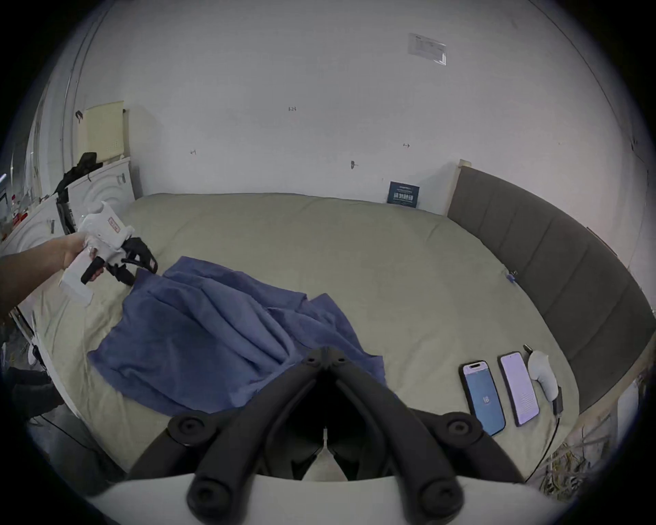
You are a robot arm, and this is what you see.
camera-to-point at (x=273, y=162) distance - 94 cm
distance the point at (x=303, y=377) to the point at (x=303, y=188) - 106 cm
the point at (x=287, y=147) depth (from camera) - 90 cm
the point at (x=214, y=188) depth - 102 cm
